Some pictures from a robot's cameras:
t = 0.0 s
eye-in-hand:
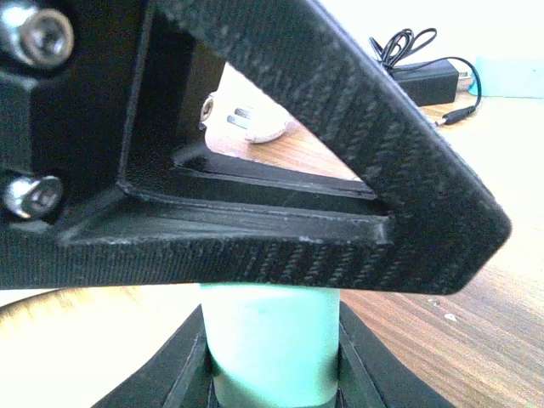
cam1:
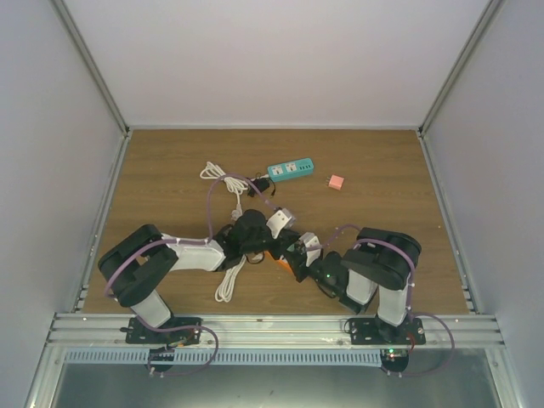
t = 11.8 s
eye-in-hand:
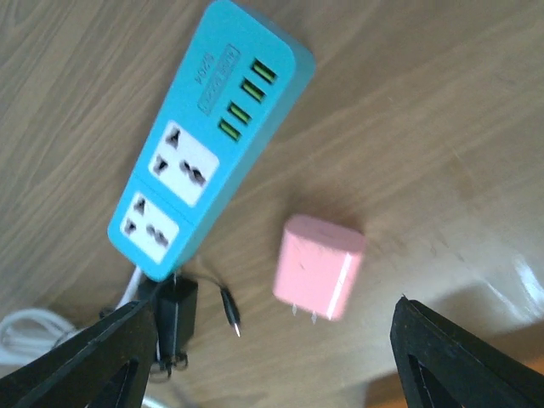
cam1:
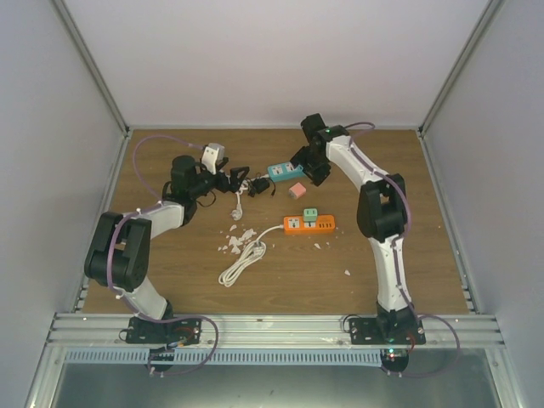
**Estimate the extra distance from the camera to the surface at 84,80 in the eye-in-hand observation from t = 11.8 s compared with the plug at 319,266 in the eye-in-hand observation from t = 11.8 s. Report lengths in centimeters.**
Around 4.8 centimetres.

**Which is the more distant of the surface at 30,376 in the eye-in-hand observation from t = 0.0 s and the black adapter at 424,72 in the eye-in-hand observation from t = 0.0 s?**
The black adapter at 424,72 in the eye-in-hand observation from t = 0.0 s.

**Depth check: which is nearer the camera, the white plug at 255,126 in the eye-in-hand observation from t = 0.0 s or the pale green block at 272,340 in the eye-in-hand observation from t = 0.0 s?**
The pale green block.

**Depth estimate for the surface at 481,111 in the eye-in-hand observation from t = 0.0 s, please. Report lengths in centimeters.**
Around 25.3 centimetres.

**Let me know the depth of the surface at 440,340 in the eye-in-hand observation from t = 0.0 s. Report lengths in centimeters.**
Around 13.1 centimetres.

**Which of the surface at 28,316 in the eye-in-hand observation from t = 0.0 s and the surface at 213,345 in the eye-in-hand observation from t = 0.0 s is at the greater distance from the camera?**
The surface at 28,316 in the eye-in-hand observation from t = 0.0 s.

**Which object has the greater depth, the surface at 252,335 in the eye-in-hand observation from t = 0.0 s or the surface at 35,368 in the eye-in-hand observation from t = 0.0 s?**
The surface at 35,368 in the eye-in-hand observation from t = 0.0 s.

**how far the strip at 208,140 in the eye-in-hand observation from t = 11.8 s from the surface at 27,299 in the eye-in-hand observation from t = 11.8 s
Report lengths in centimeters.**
Around 29.8 centimetres.

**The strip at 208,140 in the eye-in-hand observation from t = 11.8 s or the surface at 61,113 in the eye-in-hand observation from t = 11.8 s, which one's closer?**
The strip at 208,140 in the eye-in-hand observation from t = 11.8 s.

